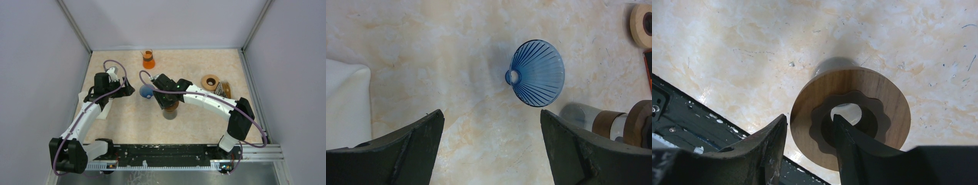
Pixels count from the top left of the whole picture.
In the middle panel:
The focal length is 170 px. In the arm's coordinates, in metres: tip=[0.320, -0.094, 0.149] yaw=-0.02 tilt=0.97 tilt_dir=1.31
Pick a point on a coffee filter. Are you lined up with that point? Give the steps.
Coffee filter: at (346, 100)
Spot straight below the gripper: (464, 108)
Error right in the image ≈ -0.152 m
Error up in the image ≈ 0.012 m
Image right, in the arm's axes = (cos(yaw), sin(yaw)) = (cos(-0.02), sin(-0.02)) = (1.000, -0.020)
Image up, in the arm's axes = (-sin(yaw), cos(yaw)) = (0.020, 1.000)
Move = error right × image right + error up × image up = -0.152 × (1.000, -0.020) + 0.012 × (0.020, 1.000) = (-0.152, 0.015) m
Target = tip + move = (0.320, -0.094) + (-0.152, 0.015) = (0.168, -0.079) m
Length of the move = √((-0.152)² + 0.015²) = 0.153 m
Lined up (within 0.02 m)? 0.153 ≥ 0.02, so no
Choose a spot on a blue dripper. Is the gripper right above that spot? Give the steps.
Blue dripper: at (537, 73)
Spot straight below the gripper: (464, 108)
Error right in the image ≈ 0.115 m
Error up in the image ≈ 0.058 m
Image right, in the arm's axes = (cos(yaw), sin(yaw)) = (cos(-0.02), sin(-0.02)) = (1.000, -0.020)
Image up, in the arm's axes = (-sin(yaw), cos(yaw)) = (0.020, 1.000)
Move = error right × image right + error up × image up = 0.115 × (1.000, -0.020) + 0.058 × (0.020, 1.000) = (0.116, 0.056) m
Target = tip + move = (0.320, -0.094) + (0.116, 0.056) = (0.436, -0.038) m
Length of the move = √(0.116² + 0.056²) = 0.129 m
Lined up (within 0.02 m)? 0.129 ≥ 0.02, so no
